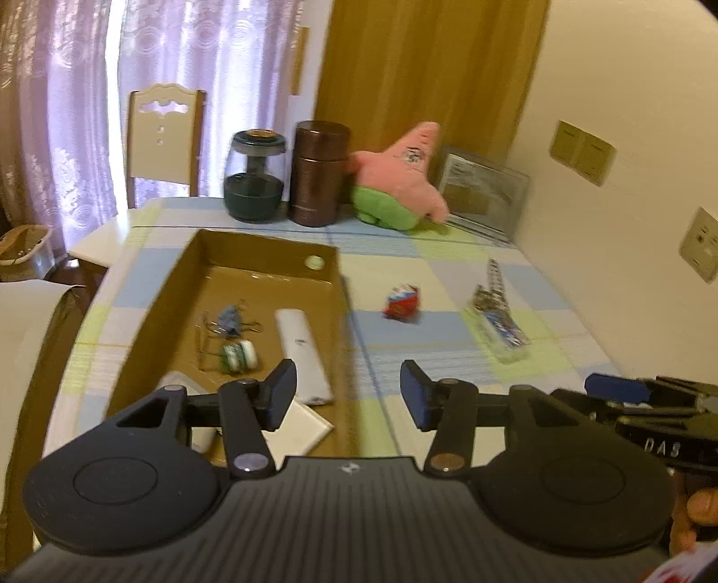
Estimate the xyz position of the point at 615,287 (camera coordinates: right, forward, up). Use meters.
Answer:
(0.495, 0.480, -0.005)

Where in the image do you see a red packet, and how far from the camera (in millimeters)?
(402, 304), 460 millimeters

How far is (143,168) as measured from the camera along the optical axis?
1.117 metres

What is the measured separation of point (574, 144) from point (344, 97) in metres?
0.493

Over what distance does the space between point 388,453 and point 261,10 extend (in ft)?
5.006

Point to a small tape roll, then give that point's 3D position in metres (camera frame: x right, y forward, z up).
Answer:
(234,358), at (-0.124, 0.340, -0.079)

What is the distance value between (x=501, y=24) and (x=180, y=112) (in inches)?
41.98

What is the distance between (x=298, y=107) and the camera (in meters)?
0.887

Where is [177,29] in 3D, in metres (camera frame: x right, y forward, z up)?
(-0.712, 0.940, 1.057)

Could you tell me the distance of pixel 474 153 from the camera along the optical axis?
740mm

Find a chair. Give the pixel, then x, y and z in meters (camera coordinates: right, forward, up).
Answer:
(164, 135), at (-0.699, 1.034, 0.565)

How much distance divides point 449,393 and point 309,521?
2.42 inches

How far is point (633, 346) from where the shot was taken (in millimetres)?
431

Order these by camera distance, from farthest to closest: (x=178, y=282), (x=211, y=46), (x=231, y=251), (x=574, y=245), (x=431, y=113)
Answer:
(x=211, y=46) → (x=431, y=113) → (x=574, y=245) → (x=231, y=251) → (x=178, y=282)

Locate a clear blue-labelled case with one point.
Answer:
[505,330]

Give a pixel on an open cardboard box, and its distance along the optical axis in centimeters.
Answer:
[251,251], 48.4 centimeters

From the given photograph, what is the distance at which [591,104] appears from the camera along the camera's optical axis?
477 mm

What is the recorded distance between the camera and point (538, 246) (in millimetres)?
683

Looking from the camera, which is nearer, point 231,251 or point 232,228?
point 231,251

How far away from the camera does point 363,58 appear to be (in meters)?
0.552

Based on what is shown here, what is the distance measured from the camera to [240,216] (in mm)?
609

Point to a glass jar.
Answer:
(255,175)

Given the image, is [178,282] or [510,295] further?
[510,295]
